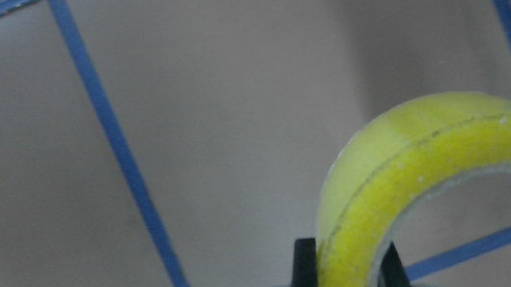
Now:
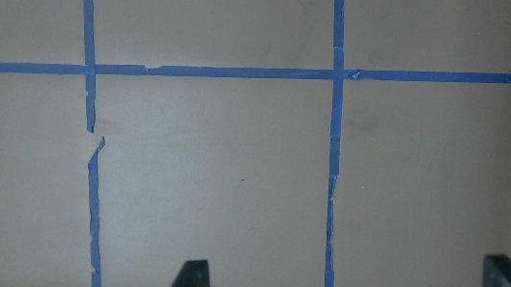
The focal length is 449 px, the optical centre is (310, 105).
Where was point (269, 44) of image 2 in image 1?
[454, 205]
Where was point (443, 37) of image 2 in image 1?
out of view
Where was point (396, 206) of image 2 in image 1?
out of view
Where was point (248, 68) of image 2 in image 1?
[437, 252]
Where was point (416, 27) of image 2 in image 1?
out of view
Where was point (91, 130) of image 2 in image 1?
out of view
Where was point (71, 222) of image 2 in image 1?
out of view
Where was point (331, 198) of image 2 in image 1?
out of view
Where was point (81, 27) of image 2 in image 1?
out of view
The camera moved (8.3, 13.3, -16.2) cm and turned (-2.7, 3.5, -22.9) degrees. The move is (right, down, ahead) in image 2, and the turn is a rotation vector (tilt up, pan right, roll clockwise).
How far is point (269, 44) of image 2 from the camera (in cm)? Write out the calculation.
Match in image 1: (454, 205)
Lens distortion: small
Without the rotation = (454, 205) rotated by (2.7, -3.5, 22.9) degrees = (379, 224)
Parallax in y = 224 - 44 = 180 px
Pixels from centre = 224 - 105 = 119 px
Depth = (focal length * move down - pixels from centre * move ahead) / parallax = (449 * 13.3 - 119 * (-16.2)) / 180 = (5971.7 - (-1927.8)) / 180 = 7899.5 / 180 = 43.9 cm
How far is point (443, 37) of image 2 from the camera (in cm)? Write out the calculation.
Match in image 1: out of view, so can't triangulate
Estimated depth ~ 44.0 cm
